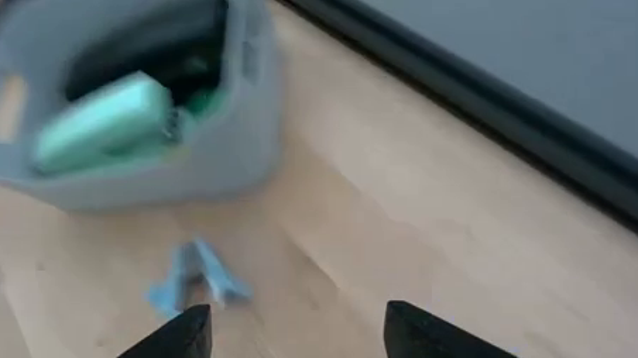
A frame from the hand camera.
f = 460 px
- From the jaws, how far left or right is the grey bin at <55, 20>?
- 5.9 in to the left, more or less.
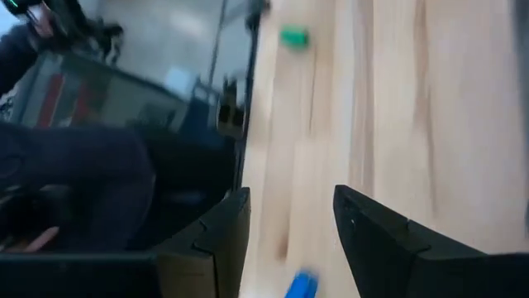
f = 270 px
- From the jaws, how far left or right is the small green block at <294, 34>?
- 1.0 in to the right, more or less.
